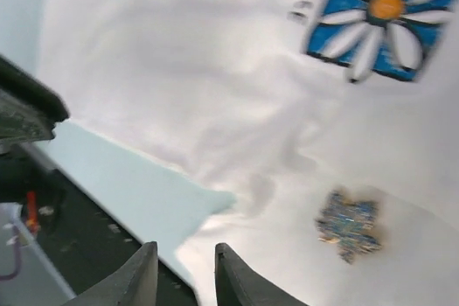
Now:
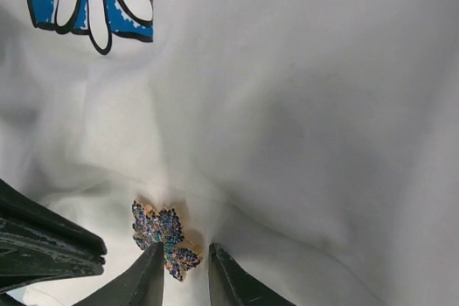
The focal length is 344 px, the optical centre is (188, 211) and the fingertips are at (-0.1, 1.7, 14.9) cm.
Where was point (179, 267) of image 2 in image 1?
[352, 250]
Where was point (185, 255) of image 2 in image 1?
[366, 241]
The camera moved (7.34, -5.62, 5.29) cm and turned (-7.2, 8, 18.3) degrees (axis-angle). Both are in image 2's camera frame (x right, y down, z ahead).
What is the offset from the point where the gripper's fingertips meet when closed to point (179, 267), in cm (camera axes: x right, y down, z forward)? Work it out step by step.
Same point in image 1: (352, 250)
Lens distortion: small
Corrected for the turn = (352, 250) rotated by (7.2, -8, -18.3) degrees = (294, 163)
Parallax in x = 294 - 179 = 115 px
Pixels from centre = 294 - 188 = 106 px
Depth = (focal length × move right - pixels from centre × move ahead) / parallax = (344 × 7.34 - 106 × 5.29) / 115 = (2524.96 - 560.74) / 115 = 1964.22 / 115 = 17.1 cm
Right of the camera = (x - centre x) × depth / focal length = (179 - 188) × 17.1 / 344 = -0.4 cm
Down from the camera = (y - centre y) × depth / focal length = (267 - 211) × 17.1 / 344 = 2.8 cm
Offset = (right, down, depth) - fingertips = (-0.4, 2.8, 17.1) - (-0.1, 1.7, 14.9) = (-0.3, 1.1, 2.2) cm
Between the fingers? no
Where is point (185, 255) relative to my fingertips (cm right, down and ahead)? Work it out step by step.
Same point in image 1: (366, 241)
Lens distortion: small
Corrected for the turn = (366, 241) rotated by (7.2, -8, -18.3) degrees = (304, 151)
Parallax in x = 304 - 185 = 119 px
Pixels from centre = 304 - 188 = 116 px
Depth = (focal length × move right - pixels from centre × move ahead) / parallax = (344 × 7.34 - 116 × 5.29) / 119 = (2524.96 - 613.64) / 119 = 1911.32 / 119 = 16.1 cm
Right of the camera = (x - centre x) × depth / focal length = (185 - 188) × 16.1 / 344 = -0.1 cm
Down from the camera = (y - centre y) × depth / focal length = (255 - 211) × 16.1 / 344 = 2.1 cm
Offset = (right, down, depth) - fingertips = (-0.1, 2.1, 16.1) - (-0.1, 1.7, 14.9) = (0.0, 0.4, 1.2) cm
Between the fingers? maybe
